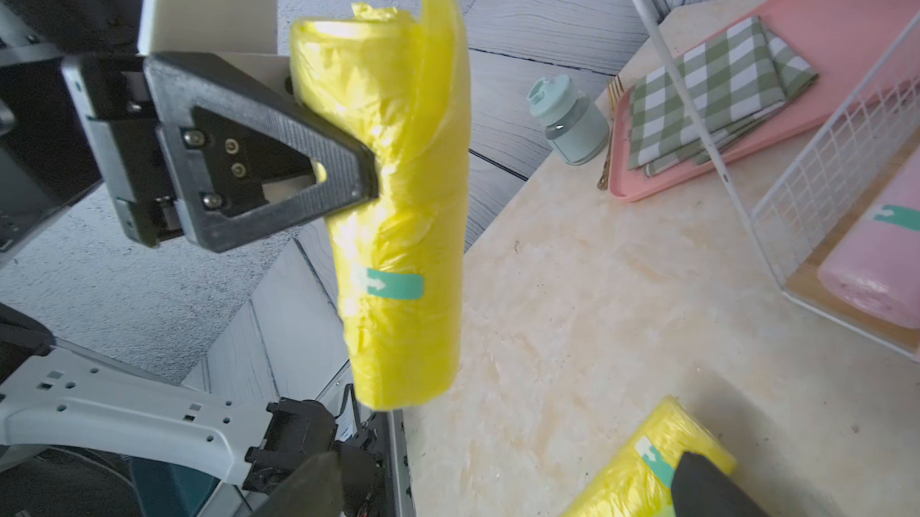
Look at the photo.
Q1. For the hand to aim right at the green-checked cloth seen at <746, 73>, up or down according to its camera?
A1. up

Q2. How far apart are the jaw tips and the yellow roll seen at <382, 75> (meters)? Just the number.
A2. 0.100

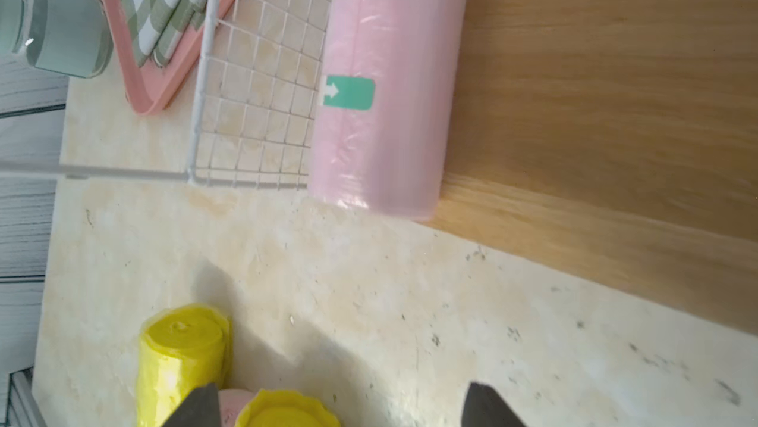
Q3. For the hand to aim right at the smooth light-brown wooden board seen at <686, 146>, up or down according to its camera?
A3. up

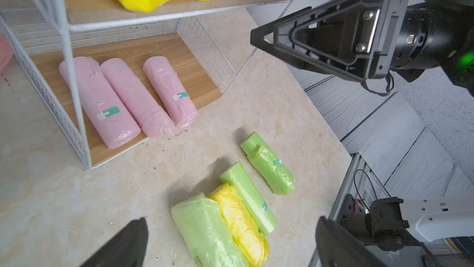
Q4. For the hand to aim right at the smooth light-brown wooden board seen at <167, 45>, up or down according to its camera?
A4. up

